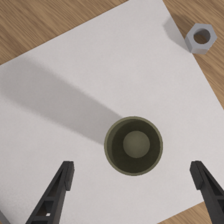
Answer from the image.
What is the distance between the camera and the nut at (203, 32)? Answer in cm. 34.4
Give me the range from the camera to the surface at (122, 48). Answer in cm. 37.0
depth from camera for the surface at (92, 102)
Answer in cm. 36.6
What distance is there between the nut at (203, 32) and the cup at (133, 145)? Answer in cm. 20.2
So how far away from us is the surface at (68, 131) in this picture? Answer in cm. 36.6
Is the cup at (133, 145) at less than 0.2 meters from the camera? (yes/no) no
